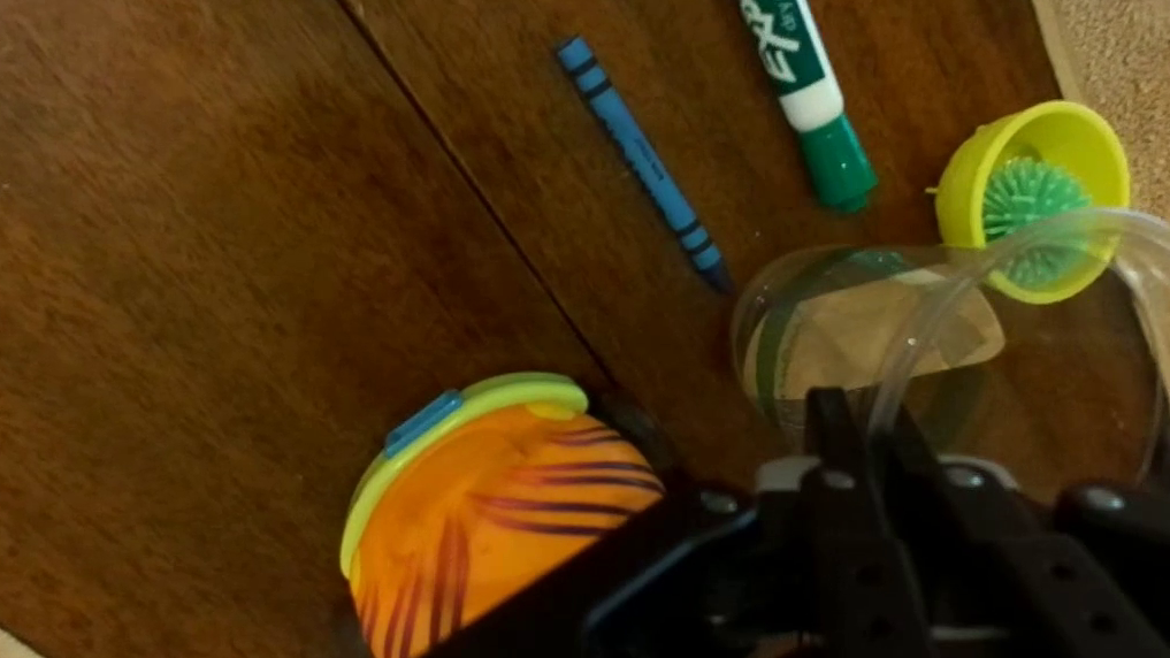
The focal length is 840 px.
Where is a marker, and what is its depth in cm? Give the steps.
Location: (784, 38)
Opposite edges: (764, 68), (823, 44)
Span in pixels = √((823 − 764)² + (68 − 44)²) = 64 px
Physical span ≈ 1.7 cm
Depth = focal length × physical span / span in pixels = 840 × 1.7 / 64 = 22.3 cm
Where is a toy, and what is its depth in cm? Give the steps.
Location: (499, 550)
Opposite edges: (348, 580), (594, 418)
Span in pixels = √((594 − 348)² + (580 − 418)²) = 295 px
Physical span ≈ 6.7 cm
Depth = focal length × physical span / span in pixels = 840 × 6.7 / 295 = 19.1 cm
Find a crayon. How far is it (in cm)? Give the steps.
Location: (650, 171)
Opposite edges: (566, 41), (729, 292)
Span in pixels = √((729 − 566)² + (292 − 41)²) = 299 px
Physical span ≈ 8.4 cm
Depth = focal length × physical span / span in pixels = 840 × 8.4 / 299 = 23.6 cm
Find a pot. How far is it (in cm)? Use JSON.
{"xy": [965, 184], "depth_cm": 24.7}
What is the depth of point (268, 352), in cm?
21.4
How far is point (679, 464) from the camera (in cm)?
25.9
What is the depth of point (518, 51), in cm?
22.0
